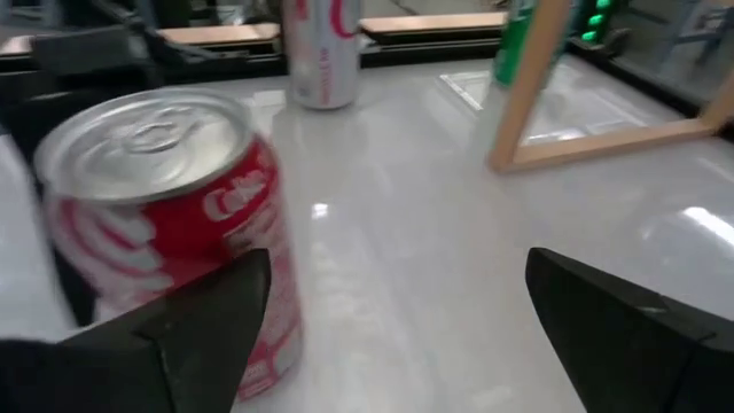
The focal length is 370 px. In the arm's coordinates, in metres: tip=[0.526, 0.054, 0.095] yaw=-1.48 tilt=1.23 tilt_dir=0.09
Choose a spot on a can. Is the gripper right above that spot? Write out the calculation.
Can: at (173, 218)
Spot straight below the gripper: (387, 406)
Gap right in the picture ≈ -0.059 m
Gap up in the picture ≈ -0.003 m
Picture right, in the arm's axes = (cos(yaw), sin(yaw)) = (cos(-1.48), sin(-1.48)) = (0.091, -0.996)
Picture up, in the arm's axes = (-sin(yaw), cos(yaw)) = (0.996, 0.091)
Move = gap right * picture right + gap up * picture up = -0.059 * (0.091, -0.996) + (-0.003) * (0.996, 0.091) = (-0.008, 0.058) m
Target = tip + move = (0.526, 0.054) + (-0.008, 0.058) = (0.518, 0.112) m
Distance to move = sqrt((-0.008)^2 + 0.058^2) = 0.059 m
Lined up (within 0.02 m)? 0.059 >= 0.02, so no
